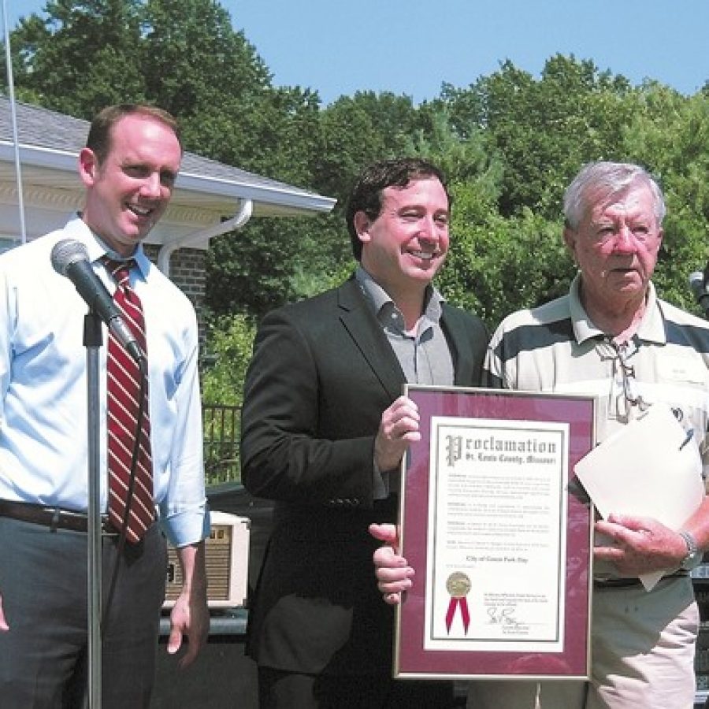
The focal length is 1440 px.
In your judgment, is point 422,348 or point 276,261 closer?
point 422,348

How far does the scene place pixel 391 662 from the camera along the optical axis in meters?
3.70

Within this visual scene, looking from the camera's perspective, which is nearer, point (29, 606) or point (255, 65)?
point (29, 606)

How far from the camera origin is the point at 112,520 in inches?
140

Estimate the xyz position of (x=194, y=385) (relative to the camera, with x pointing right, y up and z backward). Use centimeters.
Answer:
(-43, -8, -388)

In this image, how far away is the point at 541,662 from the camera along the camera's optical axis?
349cm

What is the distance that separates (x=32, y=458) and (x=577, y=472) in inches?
51.8

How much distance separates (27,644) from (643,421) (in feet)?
5.19

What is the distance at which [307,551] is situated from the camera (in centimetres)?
373

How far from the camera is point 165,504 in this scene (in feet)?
12.5

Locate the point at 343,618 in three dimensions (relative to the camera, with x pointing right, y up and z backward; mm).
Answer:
(-27, -678, -3713)

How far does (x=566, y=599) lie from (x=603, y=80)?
63.8 meters

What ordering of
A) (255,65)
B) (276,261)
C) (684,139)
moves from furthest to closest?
1. (255,65)
2. (276,261)
3. (684,139)

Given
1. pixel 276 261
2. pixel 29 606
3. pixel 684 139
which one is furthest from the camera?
pixel 276 261

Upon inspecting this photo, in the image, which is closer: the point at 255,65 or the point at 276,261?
the point at 276,261

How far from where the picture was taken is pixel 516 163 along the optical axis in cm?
5275

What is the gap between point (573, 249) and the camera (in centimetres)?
384

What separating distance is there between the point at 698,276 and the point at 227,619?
1.91m

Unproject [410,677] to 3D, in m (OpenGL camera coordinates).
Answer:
(0.13, -0.77, -3.44)

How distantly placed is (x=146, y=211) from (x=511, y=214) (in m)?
46.8

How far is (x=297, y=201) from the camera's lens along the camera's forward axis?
17188mm

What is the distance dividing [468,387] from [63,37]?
5237 centimetres

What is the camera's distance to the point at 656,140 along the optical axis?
33.2 m
